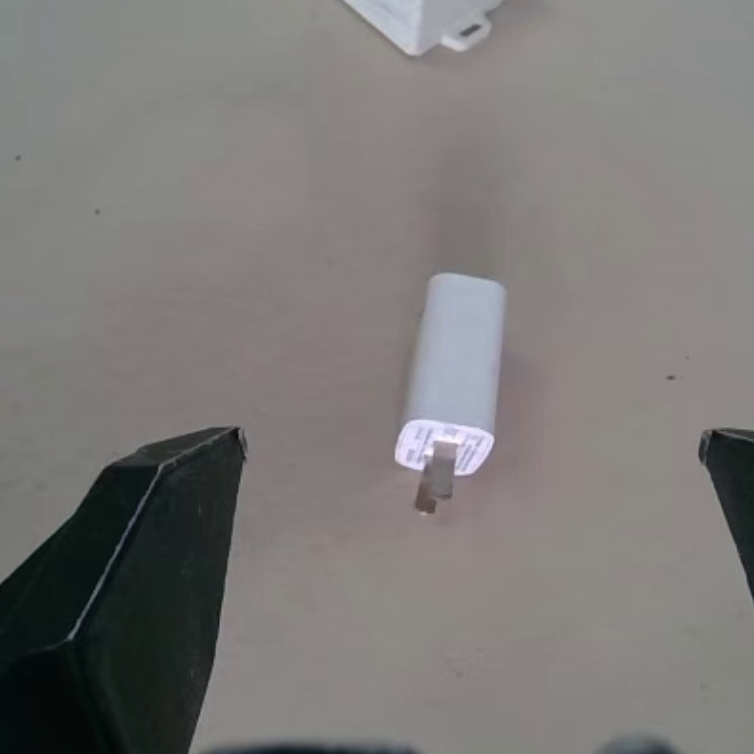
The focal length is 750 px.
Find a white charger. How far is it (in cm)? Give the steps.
Pixel: (445, 441)
Opposite edges: (431, 512), (476, 279)
Size in pixels = sqrt((476 - 431)^2 + (512 - 279)^2) = 237 px
True size: about 6.7 cm
Distance = focal length * true size / size in pixels = 750 * 6.7 / 237 = 21.2 cm
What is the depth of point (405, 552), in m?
0.208
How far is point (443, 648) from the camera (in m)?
0.194
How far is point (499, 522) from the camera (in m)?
0.213
